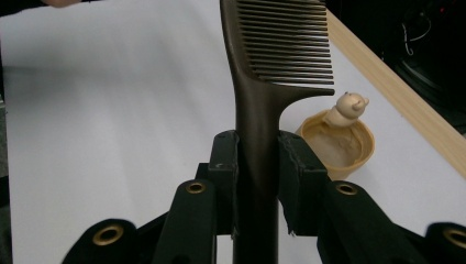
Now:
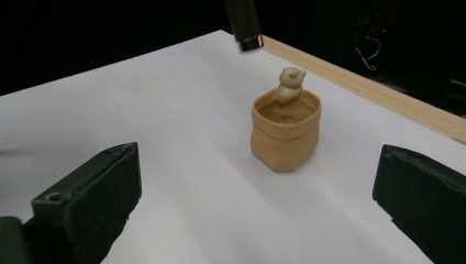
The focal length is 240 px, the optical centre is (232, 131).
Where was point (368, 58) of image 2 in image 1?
[411, 40]
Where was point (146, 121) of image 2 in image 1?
[172, 90]
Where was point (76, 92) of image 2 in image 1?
[95, 29]
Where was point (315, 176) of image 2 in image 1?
hidden
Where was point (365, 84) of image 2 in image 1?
[411, 99]
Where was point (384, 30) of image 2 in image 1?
[443, 9]
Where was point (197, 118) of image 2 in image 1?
[227, 101]
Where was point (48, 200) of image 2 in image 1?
on the gripper
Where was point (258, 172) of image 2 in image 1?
hidden
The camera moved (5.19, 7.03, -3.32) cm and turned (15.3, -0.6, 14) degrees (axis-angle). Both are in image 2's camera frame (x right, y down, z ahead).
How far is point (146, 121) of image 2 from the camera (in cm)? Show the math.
Same point in image 1: (172, 90)
Lens distortion: small
Without the rotation = (172, 90) rotated by (-15.3, 0.6, -14) degrees = (174, 169)
Shift in y = 169 - 121 = 48 px
Pixels from centre = 169 - 131 = 38 px
Depth = (focal length · move down - pixels from centre · move ahead) / shift = (240 · 7.03 - 38 · (-3.32)) / 48 = (1687.2 - (-126.16)) / 48 = 1813.36 / 48 = 37.8 cm
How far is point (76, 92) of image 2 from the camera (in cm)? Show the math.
Same point in image 1: (95, 29)
Lens distortion: small
Without the rotation = (95, 29) rotated by (-15.3, 0.6, -14) degrees = (94, 131)
Shift in y = 131 - 92 = 39 px
Pixels from centre = 131 - 131 = 0 px
Depth = (focal length · move down - pixels from centre · move ahead) / shift = (240 · 7.03 - 0 · (-3.32)) / 39 = (1687.2 - 0) / 39 = 1687.2 / 39 = 43.3 cm
